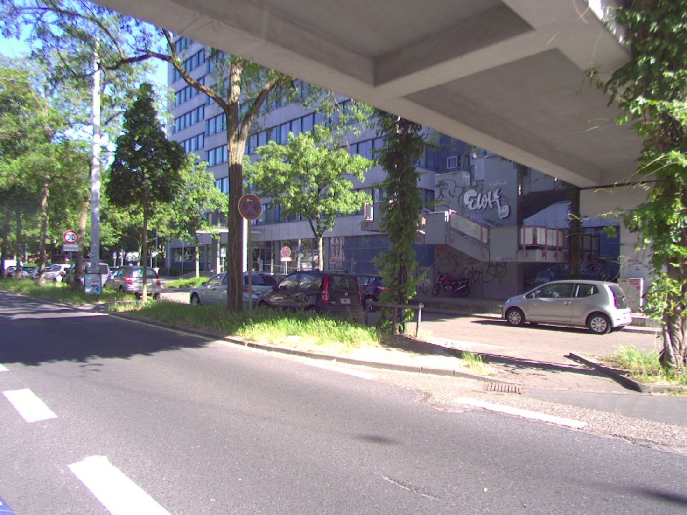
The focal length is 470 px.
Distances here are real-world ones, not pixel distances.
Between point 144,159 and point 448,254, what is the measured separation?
46.2ft

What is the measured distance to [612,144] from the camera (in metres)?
13.3

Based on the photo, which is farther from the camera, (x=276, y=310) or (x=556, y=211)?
(x=556, y=211)

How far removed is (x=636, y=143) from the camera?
43.3 ft

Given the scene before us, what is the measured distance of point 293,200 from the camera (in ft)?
103

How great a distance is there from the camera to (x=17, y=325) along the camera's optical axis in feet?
40.7

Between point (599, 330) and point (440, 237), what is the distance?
7824 millimetres

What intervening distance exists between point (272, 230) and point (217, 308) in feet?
111

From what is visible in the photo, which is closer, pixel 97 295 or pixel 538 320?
pixel 538 320

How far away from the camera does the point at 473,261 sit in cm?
2178

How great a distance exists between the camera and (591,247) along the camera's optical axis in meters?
20.6

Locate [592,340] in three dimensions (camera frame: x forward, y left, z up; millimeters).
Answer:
(11542, -6222, -2019)

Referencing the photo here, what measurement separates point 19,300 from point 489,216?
22.2 metres

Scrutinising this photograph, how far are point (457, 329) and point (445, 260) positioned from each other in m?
9.52

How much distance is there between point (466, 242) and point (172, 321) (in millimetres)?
11479

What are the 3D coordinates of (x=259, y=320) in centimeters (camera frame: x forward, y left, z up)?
(1056, 188, -138)

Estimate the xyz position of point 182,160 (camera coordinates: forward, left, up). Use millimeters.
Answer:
(16076, 5520, 3250)

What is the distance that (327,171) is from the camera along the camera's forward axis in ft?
86.4

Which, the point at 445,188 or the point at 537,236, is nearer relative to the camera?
the point at 537,236

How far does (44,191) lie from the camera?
26.8 meters

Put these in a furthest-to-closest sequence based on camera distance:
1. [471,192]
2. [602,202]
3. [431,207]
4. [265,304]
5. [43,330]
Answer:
[471,192] > [602,202] > [265,304] > [43,330] > [431,207]

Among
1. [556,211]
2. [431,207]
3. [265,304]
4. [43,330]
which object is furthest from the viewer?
[556,211]

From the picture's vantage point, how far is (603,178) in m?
16.6
